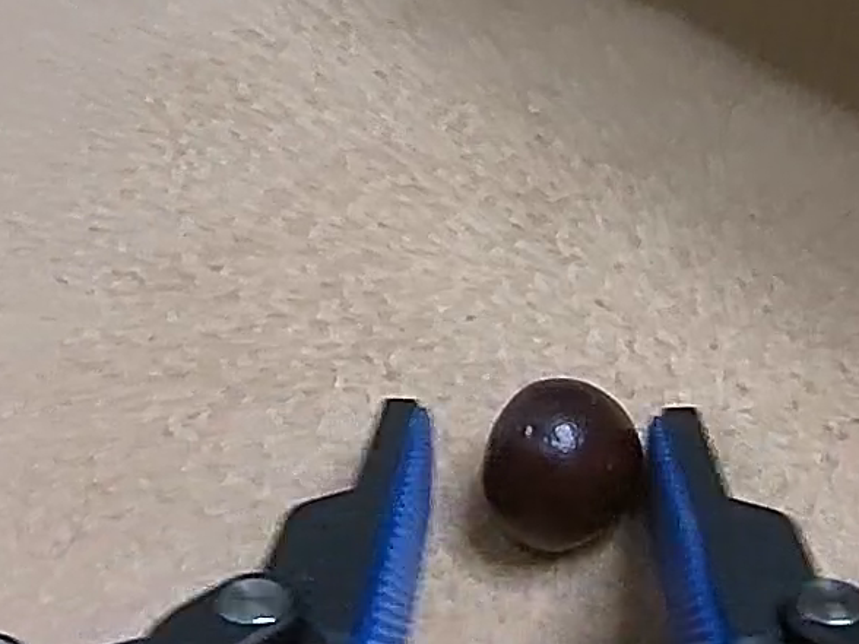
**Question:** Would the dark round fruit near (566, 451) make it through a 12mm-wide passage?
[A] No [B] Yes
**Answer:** A

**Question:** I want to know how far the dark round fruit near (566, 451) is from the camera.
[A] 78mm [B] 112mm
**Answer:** B

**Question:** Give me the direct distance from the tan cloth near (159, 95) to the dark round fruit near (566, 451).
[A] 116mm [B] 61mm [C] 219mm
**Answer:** A

